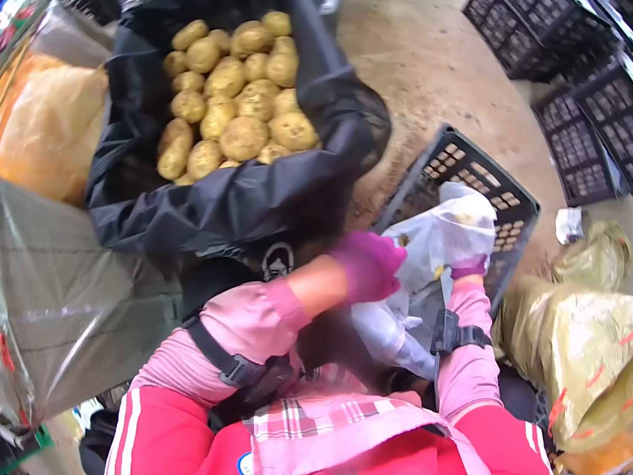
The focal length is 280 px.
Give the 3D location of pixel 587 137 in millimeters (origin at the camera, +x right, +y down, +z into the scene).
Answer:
(965, -397, 597)

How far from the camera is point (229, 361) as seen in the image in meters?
0.25

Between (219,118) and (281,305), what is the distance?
0.37m

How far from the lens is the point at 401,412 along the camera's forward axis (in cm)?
22.7

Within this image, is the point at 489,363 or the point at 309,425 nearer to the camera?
the point at 309,425

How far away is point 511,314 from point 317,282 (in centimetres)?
70.8

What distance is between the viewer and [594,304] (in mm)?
357

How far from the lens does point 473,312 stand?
15.30 inches

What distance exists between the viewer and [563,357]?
35.7 centimetres

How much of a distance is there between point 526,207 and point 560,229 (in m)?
0.49

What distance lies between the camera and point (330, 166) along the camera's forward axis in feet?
0.83

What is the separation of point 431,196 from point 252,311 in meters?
0.71

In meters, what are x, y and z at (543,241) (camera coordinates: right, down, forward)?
(0.840, -0.001, 0.785)

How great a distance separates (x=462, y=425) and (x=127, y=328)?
48.5cm

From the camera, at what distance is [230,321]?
253mm

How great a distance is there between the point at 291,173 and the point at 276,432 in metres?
0.25

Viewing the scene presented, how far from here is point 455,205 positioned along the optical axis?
0.49 m

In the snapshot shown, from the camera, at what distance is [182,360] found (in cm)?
23.8

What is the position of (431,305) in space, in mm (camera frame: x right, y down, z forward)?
(336, 200, 755)
